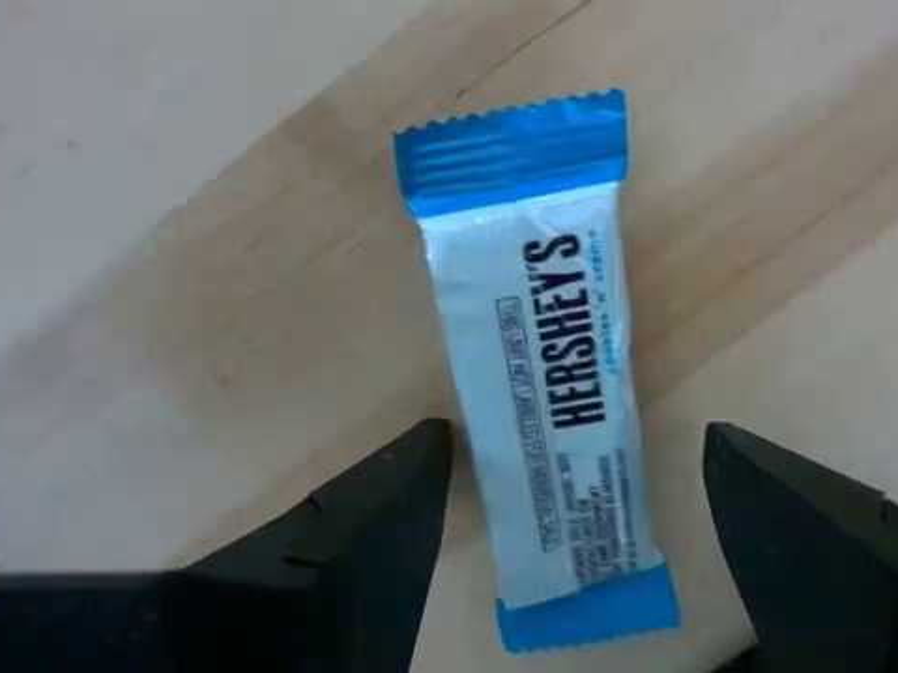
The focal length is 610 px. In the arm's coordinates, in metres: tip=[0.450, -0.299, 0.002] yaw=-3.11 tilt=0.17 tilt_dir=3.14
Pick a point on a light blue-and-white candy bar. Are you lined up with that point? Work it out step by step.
Light blue-and-white candy bar: at (545, 356)
Spot straight below the gripper: (577, 447)
Error right in the picture ~ -0.008 m
Error up in the picture ~ 0.022 m
Picture right, in the arm's axes = (cos(yaw), sin(yaw)) = (cos(-3.11), sin(-3.11)) = (-1.000, -0.032)
Picture up, in the arm's axes = (-sin(yaw), cos(yaw)) = (0.032, -1.000)
Move = error right * picture right + error up * picture up = -0.008 * (-1.000, -0.032) + 0.022 * (0.032, -1.000) = (0.009, -0.022) m
Target = tip + move = (0.450, -0.299) + (0.009, -0.022) = (0.459, -0.321) m
Distance to move = sqrt(0.009**2 + (-0.022)**2) = 0.024 m
Lined up (within 0.02 m)? 0.024 >= 0.02, so no
